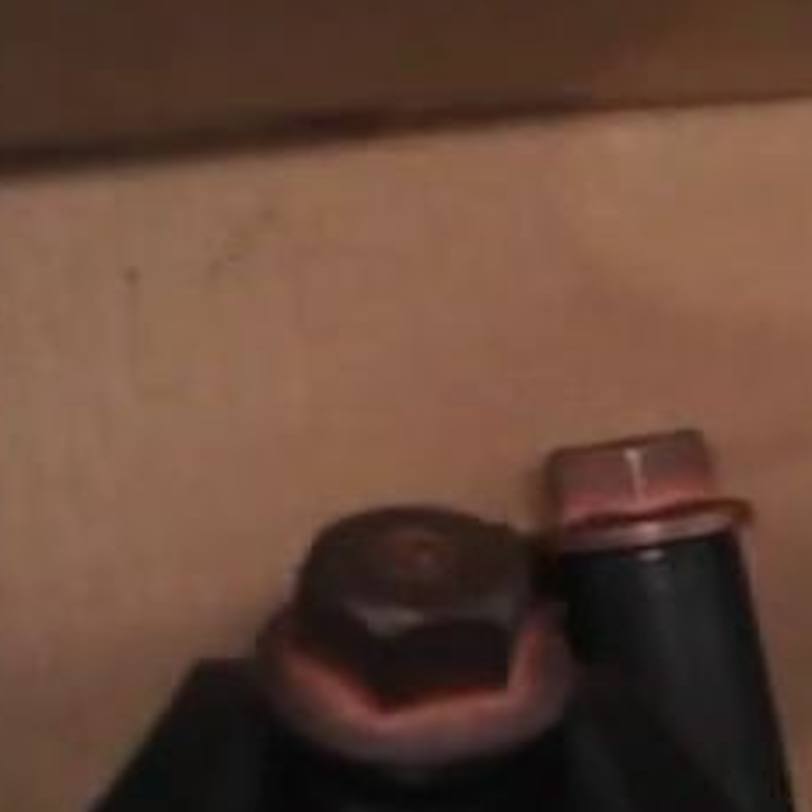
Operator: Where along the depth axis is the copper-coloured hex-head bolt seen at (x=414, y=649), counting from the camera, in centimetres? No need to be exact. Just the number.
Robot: 10
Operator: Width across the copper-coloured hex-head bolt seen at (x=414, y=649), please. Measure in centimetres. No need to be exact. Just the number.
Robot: 2
